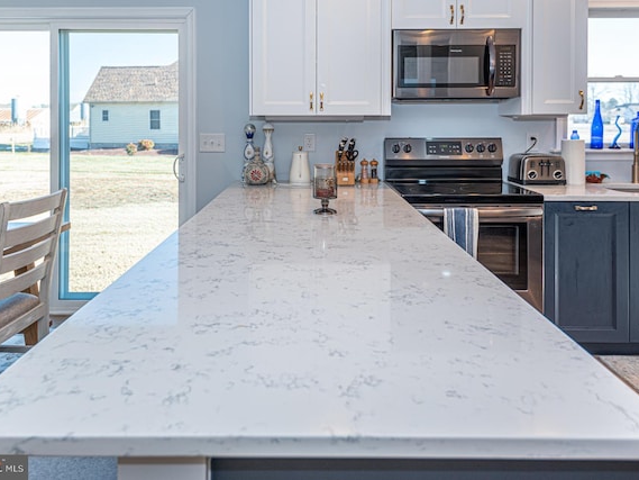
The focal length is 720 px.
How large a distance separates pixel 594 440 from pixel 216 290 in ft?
2.46

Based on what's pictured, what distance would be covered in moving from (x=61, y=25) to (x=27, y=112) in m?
0.56

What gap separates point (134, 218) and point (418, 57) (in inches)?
76.2

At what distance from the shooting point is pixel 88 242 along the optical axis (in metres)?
4.32

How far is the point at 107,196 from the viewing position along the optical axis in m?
4.32

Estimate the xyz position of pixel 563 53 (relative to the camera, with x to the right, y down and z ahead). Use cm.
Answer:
(127, -97, 375)

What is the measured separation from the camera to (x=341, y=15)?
147 inches

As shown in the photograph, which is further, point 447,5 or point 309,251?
point 447,5

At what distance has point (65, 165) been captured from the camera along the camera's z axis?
4254mm

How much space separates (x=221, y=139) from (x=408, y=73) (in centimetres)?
115

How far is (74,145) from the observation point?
4.25 meters

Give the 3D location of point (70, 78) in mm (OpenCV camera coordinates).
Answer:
(-1476, -957, 4215)

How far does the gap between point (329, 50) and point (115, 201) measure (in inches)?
63.2

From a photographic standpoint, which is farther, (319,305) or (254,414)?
(319,305)

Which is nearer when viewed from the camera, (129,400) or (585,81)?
(129,400)

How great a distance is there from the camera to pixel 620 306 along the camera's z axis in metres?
3.56

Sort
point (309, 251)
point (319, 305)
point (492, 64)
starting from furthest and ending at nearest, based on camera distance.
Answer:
point (492, 64) → point (309, 251) → point (319, 305)

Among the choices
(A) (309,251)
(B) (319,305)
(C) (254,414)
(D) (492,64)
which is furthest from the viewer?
(D) (492,64)

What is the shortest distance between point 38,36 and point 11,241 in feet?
7.67

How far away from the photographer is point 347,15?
3744mm

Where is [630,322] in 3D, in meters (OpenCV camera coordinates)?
(1.54, 0.41, 3.57)

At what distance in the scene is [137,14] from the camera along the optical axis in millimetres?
4111

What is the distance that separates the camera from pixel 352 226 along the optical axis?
213cm
